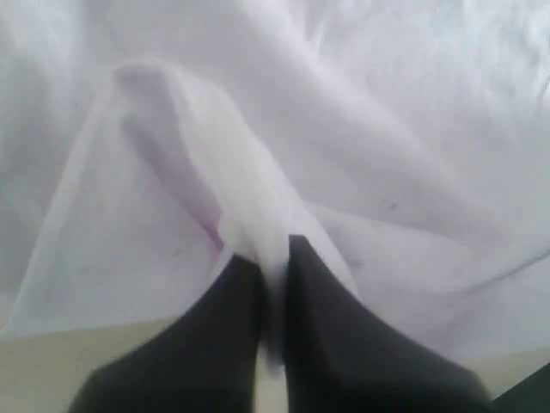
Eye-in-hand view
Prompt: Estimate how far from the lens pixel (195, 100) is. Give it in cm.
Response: About 15.7 centimeters

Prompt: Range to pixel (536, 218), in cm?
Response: About 31.5 centimeters

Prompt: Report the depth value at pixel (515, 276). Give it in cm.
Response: About 32.2 centimeters

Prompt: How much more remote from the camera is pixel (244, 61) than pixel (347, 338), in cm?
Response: About 8.4 centimeters

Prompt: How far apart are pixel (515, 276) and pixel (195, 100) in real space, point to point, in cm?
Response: About 28.6 centimeters

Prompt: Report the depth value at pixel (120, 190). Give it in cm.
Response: About 15.6 centimeters

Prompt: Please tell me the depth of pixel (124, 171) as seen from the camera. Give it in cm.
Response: About 15.5 centimeters

